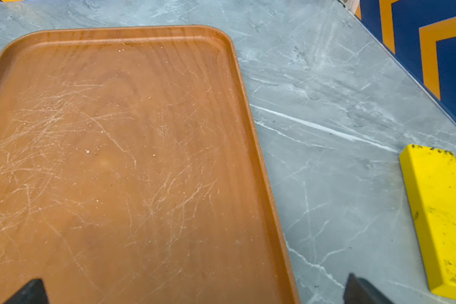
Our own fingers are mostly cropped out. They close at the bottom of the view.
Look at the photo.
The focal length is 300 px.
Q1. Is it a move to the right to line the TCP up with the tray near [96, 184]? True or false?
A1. False.

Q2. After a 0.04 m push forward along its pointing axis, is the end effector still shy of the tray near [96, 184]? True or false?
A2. True.

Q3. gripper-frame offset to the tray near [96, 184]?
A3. Left: 0.069 m; down: 0.038 m; forward: 0.102 m.

